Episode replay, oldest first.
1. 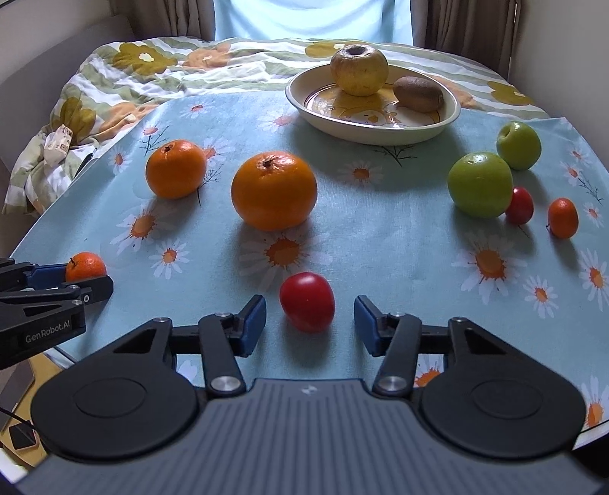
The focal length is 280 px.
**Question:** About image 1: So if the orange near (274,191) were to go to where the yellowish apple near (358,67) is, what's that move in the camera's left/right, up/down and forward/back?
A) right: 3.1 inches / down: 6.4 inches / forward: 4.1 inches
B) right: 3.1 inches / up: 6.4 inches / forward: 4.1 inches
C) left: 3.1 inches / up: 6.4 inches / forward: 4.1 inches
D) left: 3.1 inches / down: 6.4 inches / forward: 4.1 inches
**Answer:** B

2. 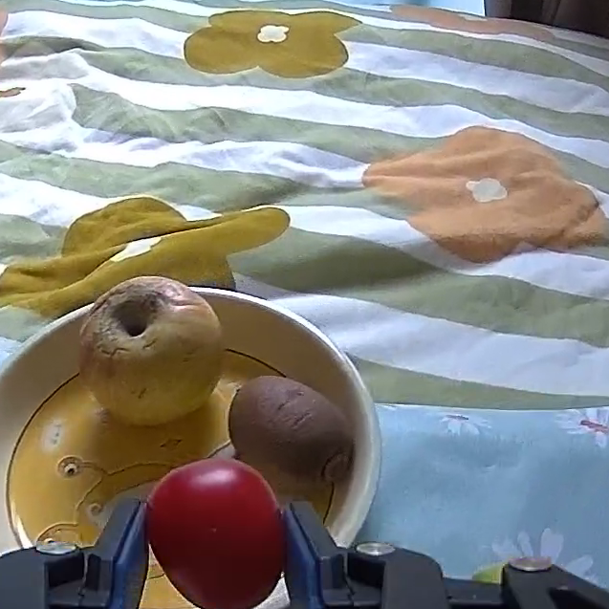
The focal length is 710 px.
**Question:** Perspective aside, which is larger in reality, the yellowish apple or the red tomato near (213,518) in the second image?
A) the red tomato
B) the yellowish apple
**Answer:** B

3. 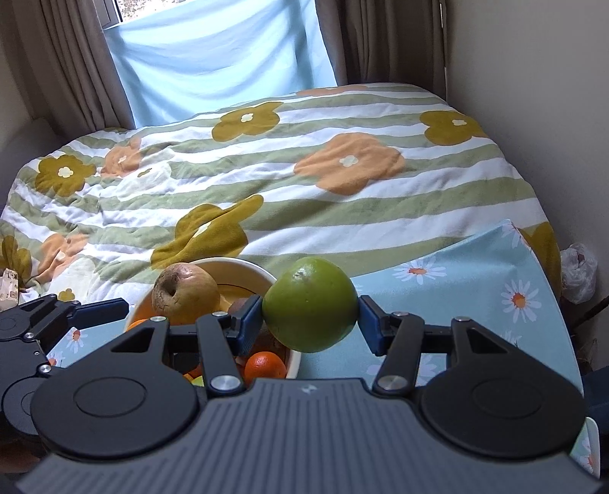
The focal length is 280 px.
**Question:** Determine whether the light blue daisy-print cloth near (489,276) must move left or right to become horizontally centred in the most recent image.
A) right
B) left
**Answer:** B

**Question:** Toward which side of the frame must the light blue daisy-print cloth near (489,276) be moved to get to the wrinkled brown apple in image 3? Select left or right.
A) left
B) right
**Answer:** A

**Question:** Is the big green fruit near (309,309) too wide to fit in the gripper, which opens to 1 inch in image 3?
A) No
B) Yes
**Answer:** B

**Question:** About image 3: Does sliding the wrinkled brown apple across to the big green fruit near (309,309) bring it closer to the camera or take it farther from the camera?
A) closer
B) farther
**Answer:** A

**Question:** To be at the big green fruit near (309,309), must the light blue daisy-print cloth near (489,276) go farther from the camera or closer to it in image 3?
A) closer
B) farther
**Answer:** A

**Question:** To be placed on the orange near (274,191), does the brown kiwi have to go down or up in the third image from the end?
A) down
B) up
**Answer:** A

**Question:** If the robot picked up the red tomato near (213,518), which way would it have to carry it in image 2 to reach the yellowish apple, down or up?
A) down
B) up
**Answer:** B

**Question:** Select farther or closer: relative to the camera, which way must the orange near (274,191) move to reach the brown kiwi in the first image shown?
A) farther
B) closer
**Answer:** A

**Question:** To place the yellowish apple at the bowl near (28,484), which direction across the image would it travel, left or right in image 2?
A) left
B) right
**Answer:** A

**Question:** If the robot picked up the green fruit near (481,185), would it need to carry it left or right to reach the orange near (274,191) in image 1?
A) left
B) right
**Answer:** A

